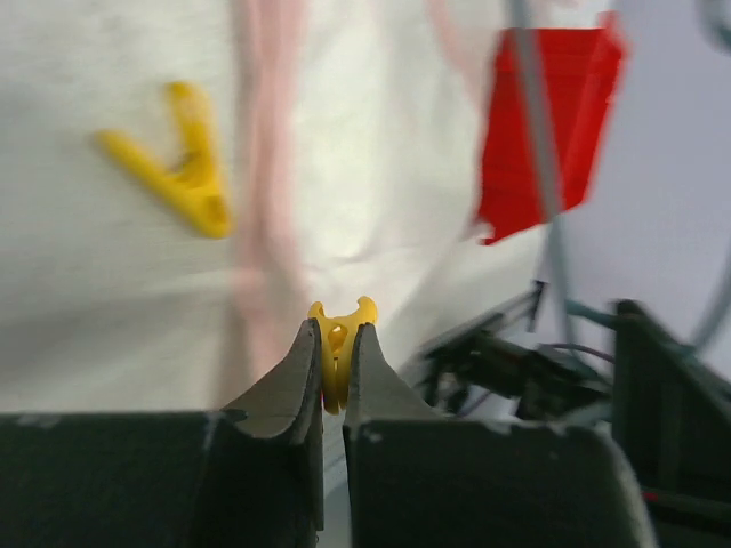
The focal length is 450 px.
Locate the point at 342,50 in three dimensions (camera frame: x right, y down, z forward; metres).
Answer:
(-0.010, -0.109, 0.214)

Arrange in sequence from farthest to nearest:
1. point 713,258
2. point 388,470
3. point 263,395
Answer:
point 713,258 > point 263,395 > point 388,470

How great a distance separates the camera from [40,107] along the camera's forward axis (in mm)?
125

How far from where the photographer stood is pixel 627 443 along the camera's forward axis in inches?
8.38

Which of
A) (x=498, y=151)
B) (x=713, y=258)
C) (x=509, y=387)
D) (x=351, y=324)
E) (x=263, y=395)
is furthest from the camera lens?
(x=713, y=258)

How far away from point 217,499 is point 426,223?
0.976 ft

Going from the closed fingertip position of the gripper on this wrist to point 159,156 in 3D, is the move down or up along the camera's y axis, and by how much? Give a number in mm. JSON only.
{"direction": "up", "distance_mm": 60}

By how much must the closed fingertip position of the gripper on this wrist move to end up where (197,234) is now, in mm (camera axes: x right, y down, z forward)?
(-61, -35, 30)

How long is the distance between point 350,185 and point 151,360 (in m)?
0.135

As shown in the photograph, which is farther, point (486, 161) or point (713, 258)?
point (713, 258)

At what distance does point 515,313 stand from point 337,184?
510mm

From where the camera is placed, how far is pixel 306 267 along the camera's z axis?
0.738 feet

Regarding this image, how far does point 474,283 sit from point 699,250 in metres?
0.401

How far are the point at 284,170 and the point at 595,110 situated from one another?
0.334 metres

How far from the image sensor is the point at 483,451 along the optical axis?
32 mm

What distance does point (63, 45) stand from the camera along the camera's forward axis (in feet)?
0.409

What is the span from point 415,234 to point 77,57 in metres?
0.220

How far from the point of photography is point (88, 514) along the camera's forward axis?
0.030 m

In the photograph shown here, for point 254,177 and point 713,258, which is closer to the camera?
point 254,177

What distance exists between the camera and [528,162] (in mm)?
353

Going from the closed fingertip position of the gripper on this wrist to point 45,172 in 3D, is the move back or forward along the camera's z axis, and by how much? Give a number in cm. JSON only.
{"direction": "back", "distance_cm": 1.9}

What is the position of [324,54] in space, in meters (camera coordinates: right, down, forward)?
(-0.018, -0.104, 0.206)

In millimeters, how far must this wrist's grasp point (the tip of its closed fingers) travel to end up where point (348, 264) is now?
97

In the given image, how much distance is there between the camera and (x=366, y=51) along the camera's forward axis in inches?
8.94

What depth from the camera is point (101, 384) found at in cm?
16.4

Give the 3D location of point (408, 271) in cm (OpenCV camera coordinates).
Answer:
(3.0, -0.5, 29.7)

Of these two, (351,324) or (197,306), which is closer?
(351,324)
